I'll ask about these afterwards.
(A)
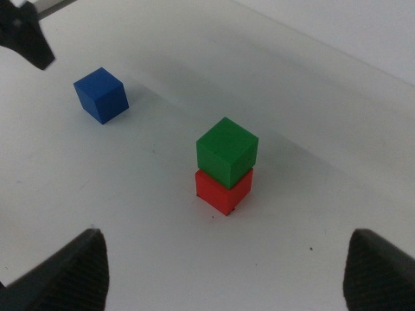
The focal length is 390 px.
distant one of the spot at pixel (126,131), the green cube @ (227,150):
spot at pixel (126,131)
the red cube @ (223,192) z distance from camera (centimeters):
44.1
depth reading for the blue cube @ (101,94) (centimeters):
53.5
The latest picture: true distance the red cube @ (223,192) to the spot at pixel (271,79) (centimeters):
26.4
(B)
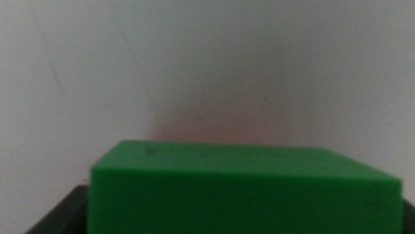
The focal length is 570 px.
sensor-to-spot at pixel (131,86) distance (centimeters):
17.6
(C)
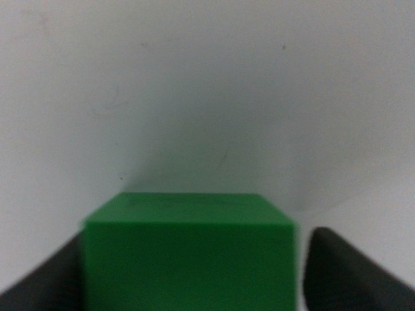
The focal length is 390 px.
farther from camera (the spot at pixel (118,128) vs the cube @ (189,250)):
spot at pixel (118,128)
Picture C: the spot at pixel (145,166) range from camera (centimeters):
13.1
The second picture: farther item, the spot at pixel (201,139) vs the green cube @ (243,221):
spot at pixel (201,139)
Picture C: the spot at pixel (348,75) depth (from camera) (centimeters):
13.6
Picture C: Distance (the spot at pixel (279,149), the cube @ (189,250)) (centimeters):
6.2
